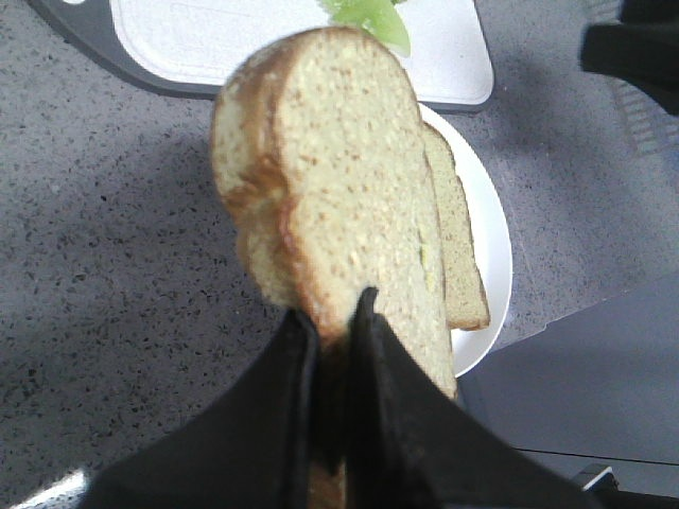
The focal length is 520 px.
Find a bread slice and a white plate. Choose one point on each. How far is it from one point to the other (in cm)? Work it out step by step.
Bread slice: pixel (468, 312), depth: about 32.8 cm
White plate: pixel (472, 345), depth: about 33.4 cm
Gap across the image: about 2.2 cm
Depth gap = 33.4 - 32.8 = 0.6 cm
Total distance = sqrt(gap across the image^2 + depth gap^2) = sqrt(2.2^2 + 0.6^2) = 2.3 cm
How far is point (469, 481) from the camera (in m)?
0.059
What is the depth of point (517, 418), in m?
1.255
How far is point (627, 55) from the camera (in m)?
0.305
